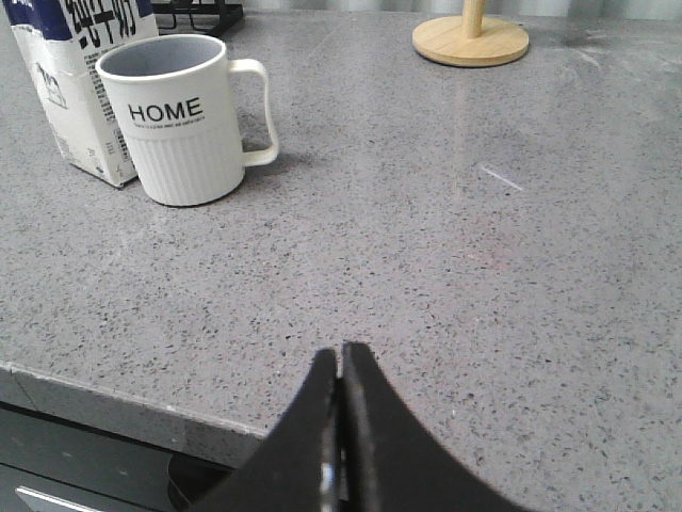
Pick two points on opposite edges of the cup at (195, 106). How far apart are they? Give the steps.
Actual span ≈ 11.3 cm
Opposite edges: (168, 35), (228, 193)
Span in pixels = √((228 − 168)² + (193 − 35)²) = 169 px
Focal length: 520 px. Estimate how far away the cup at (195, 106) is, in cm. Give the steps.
Distance from the camera = focal length × actual span ÷ span in pixels = 520 × 11.3 ÷ 169 = 34.8 cm
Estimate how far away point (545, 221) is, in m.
0.33
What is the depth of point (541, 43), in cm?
56.7
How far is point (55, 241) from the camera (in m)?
0.34
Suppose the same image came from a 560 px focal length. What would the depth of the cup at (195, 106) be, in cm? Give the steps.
Distance from the camera = focal length × actual span ÷ span in pixels = 560 × 11.3 ÷ 169 = 37.4 cm
